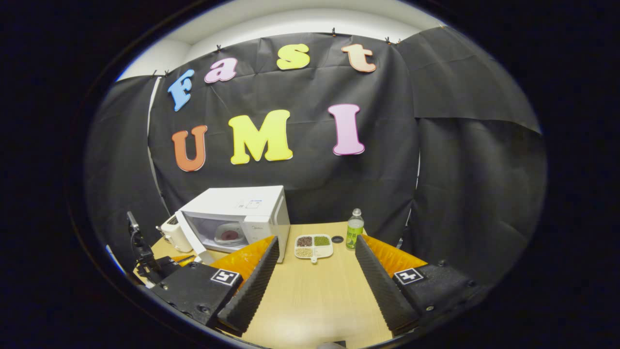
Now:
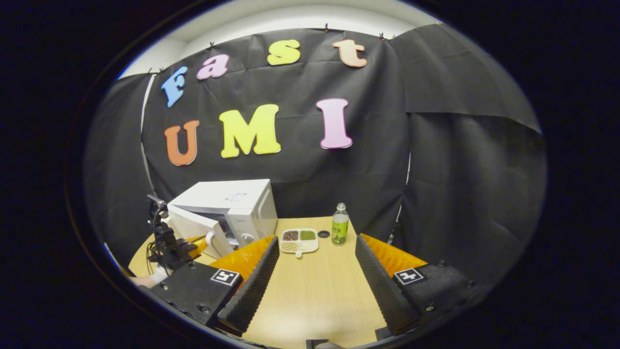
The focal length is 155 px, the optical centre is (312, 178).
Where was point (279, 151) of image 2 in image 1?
[291, 158]
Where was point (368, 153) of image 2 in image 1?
[380, 159]
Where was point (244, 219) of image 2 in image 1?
[261, 227]
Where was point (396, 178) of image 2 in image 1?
[407, 182]
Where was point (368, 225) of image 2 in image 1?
[379, 229]
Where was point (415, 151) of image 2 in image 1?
[425, 156]
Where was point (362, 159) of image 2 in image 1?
[373, 165]
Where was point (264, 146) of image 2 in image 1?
[275, 153]
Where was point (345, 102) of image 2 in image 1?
[356, 107]
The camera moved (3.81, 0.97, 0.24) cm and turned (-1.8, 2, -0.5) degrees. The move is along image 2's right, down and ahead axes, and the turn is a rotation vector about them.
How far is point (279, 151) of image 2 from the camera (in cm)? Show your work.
Same point in image 1: (291, 158)
Lens distortion: small
Corrected for the turn = (291, 158) rotated by (1.8, -2, 0.5) degrees = (286, 153)
Shift in x = 286 - 279 = 7 px, too small to triangulate
Depth by eye ~ 81.8 cm
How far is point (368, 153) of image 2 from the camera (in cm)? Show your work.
Same point in image 1: (380, 159)
Lens distortion: small
Corrected for the turn = (380, 159) rotated by (1.8, -2, 0.5) degrees = (374, 155)
Shift in x = 374 - 368 = 6 px, too small to triangulate
Depth by eye ~ 81.6 cm
